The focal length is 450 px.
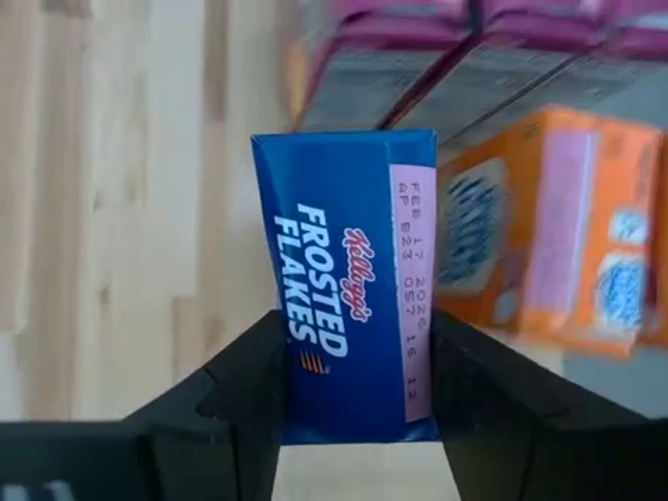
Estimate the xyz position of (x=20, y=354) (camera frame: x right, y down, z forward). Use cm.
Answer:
(-24.8, 8.2, 34.0)

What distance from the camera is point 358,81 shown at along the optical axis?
17.4cm

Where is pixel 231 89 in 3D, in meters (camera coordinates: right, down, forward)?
(-0.091, -0.142, 0.393)

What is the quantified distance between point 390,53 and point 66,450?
0.489 ft

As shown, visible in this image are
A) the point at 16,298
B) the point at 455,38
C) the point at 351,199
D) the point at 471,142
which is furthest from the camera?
the point at 16,298

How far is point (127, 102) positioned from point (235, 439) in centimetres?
37.9

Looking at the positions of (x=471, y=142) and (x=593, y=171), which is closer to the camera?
(x=593, y=171)

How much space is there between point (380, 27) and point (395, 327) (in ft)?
0.317

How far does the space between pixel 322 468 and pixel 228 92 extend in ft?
1.105

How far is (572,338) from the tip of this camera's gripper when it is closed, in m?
0.086

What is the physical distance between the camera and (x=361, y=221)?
8.9 centimetres

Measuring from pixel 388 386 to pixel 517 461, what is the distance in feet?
0.106

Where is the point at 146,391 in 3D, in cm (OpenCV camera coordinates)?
(-15.4, 11.6, 35.9)

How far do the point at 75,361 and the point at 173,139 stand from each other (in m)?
0.199

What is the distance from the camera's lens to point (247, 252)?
38.5cm

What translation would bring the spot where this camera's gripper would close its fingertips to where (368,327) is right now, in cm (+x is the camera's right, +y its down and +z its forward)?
(0.2, -0.3, -1.6)

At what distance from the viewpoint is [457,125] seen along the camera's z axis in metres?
0.231

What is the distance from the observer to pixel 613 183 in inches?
6.27

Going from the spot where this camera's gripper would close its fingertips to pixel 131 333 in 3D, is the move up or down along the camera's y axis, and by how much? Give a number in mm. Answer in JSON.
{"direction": "down", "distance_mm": 49}

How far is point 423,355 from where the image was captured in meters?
0.097

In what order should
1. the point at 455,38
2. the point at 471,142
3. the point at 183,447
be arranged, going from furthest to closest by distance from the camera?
the point at 471,142 > the point at 455,38 > the point at 183,447

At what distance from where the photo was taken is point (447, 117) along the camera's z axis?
8.63 inches

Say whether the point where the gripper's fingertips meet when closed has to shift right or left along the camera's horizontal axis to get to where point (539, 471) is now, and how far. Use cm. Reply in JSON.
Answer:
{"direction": "right", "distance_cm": 2.3}

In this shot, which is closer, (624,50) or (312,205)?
(312,205)

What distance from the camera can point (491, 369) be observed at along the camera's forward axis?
7.5cm

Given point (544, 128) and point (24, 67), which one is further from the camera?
point (24, 67)

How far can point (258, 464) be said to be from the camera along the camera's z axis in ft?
0.260
